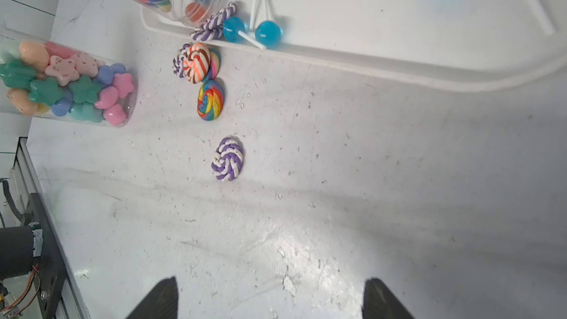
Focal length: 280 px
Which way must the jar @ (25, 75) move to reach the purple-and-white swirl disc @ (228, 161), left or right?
Right.
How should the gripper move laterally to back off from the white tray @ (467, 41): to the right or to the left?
Left.
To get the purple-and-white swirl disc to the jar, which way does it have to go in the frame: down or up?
Up.
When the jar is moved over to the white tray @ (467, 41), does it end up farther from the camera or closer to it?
Closer.
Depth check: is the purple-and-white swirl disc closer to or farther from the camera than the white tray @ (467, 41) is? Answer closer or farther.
Farther.
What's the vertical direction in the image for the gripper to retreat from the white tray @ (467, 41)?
Down.
